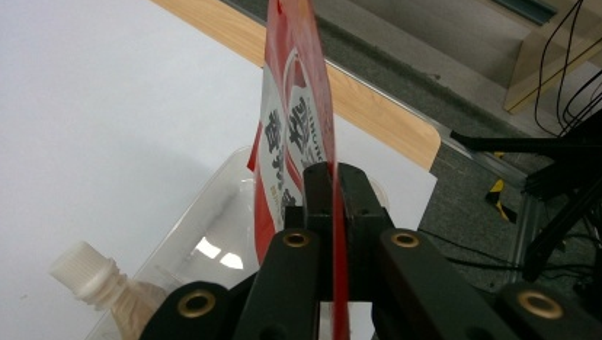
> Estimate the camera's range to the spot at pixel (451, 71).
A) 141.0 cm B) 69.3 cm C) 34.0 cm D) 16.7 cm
A) 141.0 cm
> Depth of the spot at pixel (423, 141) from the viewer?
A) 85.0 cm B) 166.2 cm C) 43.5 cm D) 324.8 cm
C) 43.5 cm
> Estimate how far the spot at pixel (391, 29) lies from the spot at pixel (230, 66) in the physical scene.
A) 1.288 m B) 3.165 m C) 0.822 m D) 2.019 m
A) 1.288 m
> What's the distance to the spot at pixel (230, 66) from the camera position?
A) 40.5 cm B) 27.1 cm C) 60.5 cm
A) 40.5 cm
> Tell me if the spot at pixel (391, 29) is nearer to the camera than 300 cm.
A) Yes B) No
A) Yes
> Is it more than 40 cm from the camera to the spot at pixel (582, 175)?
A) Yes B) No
A) Yes
